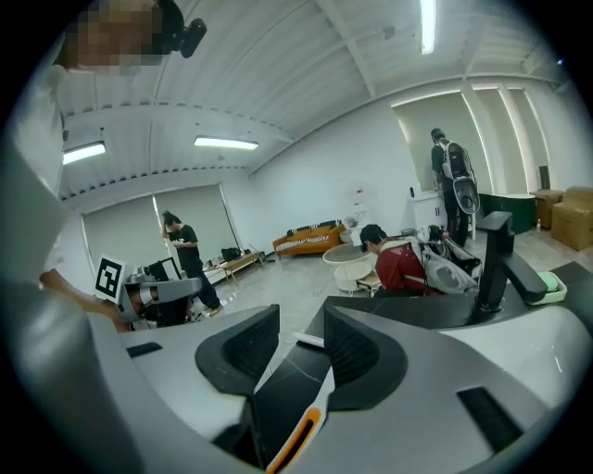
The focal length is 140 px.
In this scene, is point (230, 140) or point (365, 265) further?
point (230, 140)

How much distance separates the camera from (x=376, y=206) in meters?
2.469

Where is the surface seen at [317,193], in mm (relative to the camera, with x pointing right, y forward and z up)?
(403, 3120, 1011)

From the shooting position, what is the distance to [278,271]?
2880 millimetres

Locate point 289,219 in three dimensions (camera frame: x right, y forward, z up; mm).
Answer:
(-283, 3834, 498)

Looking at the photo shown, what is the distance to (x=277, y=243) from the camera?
3.638 m

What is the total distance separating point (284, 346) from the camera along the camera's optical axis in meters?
1.070

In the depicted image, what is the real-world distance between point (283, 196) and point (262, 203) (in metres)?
0.890

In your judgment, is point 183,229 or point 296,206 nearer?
point 183,229

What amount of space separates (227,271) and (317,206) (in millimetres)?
2658

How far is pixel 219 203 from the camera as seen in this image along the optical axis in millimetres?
3517

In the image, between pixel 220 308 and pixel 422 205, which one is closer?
pixel 422 205

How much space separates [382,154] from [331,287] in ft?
8.057

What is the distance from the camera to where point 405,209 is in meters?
2.167

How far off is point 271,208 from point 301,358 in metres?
4.073

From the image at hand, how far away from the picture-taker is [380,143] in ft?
6.734

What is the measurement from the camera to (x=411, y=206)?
2004 mm

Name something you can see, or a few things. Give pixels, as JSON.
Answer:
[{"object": "handle", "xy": [298, 438]}]
